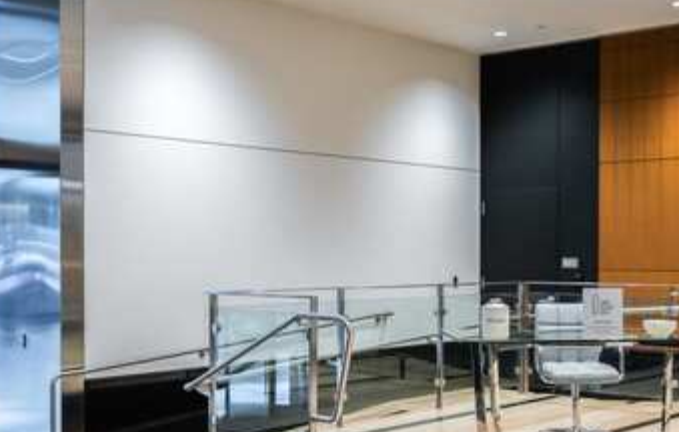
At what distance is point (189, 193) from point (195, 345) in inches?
44.9

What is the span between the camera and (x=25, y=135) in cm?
736

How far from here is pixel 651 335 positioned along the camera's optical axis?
5.25 meters

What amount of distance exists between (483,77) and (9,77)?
4529 mm

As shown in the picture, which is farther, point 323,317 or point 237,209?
point 237,209

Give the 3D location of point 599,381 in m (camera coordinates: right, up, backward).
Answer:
(1.40, -0.89, -5.29)

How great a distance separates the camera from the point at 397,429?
6.25 m

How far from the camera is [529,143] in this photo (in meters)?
9.65

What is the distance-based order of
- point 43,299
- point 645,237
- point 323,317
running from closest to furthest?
point 323,317 → point 43,299 → point 645,237

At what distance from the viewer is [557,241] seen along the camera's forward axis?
9405mm

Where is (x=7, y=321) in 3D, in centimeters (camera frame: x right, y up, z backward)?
(-238, -76, -752)

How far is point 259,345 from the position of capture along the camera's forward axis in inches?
222

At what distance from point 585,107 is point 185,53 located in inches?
149

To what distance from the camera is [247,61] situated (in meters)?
8.05

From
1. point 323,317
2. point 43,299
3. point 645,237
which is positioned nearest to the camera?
point 323,317

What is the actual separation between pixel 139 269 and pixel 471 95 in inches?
160

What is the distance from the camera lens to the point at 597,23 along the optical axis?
28.3 ft

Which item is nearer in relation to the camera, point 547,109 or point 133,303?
point 133,303

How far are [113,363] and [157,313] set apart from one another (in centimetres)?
48

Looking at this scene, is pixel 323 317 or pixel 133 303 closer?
pixel 323 317

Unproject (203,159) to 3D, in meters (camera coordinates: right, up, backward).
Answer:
(-1.01, 0.43, -7.76)

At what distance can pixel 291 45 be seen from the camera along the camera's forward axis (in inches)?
330

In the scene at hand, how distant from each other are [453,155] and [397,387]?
3.76 meters
